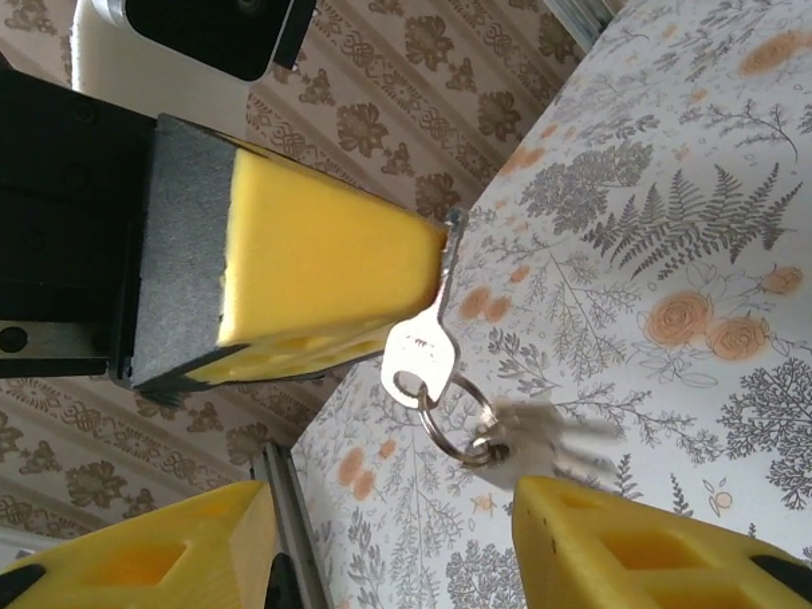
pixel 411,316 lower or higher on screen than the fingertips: Higher.
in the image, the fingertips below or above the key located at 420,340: Below.
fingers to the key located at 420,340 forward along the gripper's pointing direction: 2.3cm.
